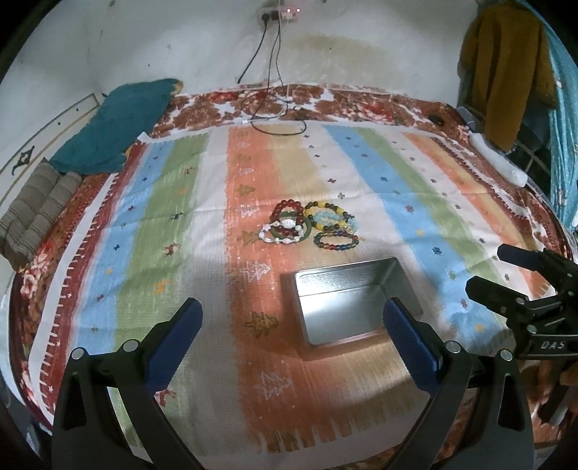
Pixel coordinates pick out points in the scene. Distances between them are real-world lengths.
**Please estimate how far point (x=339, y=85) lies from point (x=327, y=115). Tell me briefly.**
Around 31.1 cm, point to point.

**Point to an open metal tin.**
(x=352, y=307)

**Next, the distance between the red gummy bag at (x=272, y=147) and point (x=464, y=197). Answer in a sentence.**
I can't see the red gummy bag here.

